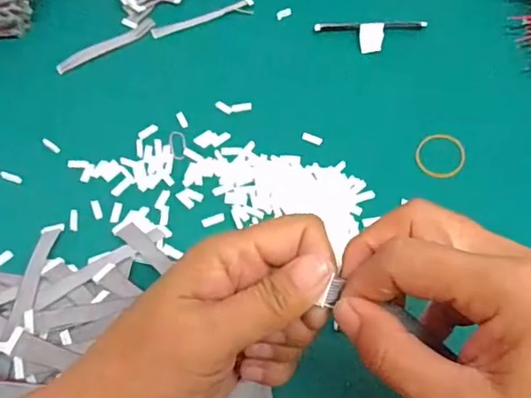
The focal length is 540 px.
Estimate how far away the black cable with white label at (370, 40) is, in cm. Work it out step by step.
Endpoints: (313, 28), (427, 26)
Actual span ≈ 9.0 cm
Span in the image = sqrt((427 - 313)^2 + (28 - 26)^2) = 114 px
Distance from the camera = focal length * actual span / span in the image = 540 * 9.0 / 114 = 42.6 cm
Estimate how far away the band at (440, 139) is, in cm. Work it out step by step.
Endpoints: (414, 156), (466, 156)
Actual span ≈ 3.5 cm
Span in the image = 466 - 414 = 52 px
Distance from the camera = focal length * actual span / span in the image = 540 * 3.5 / 52 = 36.3 cm
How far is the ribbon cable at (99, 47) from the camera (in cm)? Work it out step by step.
Endpoints: (56, 70), (154, 23)
Actual span ≈ 8.8 cm
Span in the image = sqrt((154 - 56)^2 + (70 - 23)^2) = 109 px
Distance from the camera = focal length * actual span / span in the image = 540 * 8.8 / 109 = 43.6 cm
